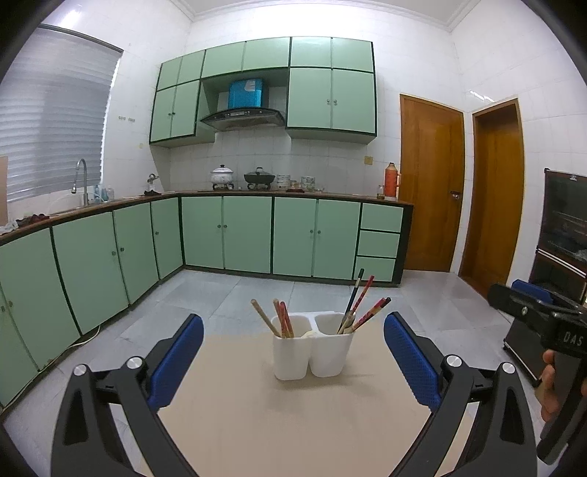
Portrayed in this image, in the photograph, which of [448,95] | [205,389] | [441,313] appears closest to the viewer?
[205,389]

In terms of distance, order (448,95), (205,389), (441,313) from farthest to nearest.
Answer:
(448,95), (441,313), (205,389)

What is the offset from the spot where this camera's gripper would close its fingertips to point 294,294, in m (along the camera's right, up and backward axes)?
(0.013, -0.327, -1.669)

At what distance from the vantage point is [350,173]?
218.8cm

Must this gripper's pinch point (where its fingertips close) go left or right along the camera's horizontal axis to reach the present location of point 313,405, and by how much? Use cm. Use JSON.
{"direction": "right", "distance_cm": 3.8}

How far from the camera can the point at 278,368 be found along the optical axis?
0.39 metres

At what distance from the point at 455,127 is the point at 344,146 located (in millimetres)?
1439

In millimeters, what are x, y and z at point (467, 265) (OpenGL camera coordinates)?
(2107, -185, -2120)

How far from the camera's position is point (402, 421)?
0.920ft

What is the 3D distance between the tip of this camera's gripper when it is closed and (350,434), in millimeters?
322

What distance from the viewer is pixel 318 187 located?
7.440 ft

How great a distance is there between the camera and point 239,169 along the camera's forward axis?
2.31 metres

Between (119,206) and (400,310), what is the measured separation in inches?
85.65

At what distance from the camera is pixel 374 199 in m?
1.75

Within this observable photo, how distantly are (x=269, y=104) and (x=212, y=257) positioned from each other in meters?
1.74

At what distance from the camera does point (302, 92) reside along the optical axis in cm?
161.1

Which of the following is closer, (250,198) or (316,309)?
(316,309)

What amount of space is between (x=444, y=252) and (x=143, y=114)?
12.427 feet

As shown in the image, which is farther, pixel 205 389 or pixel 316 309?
pixel 316 309

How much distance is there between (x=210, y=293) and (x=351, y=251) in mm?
1240

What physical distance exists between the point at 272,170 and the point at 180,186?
118.4 cm

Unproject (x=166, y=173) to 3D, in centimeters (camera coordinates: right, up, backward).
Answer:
(-155.1, 93.6, -231.0)

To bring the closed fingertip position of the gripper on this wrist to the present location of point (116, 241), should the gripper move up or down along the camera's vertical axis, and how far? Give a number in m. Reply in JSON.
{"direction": "up", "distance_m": 0.090}

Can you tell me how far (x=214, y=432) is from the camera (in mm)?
261

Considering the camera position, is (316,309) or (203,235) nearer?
(316,309)

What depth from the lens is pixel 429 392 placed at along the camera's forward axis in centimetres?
6.7

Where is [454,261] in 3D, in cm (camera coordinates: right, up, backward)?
(199.5, -14.4, -227.0)
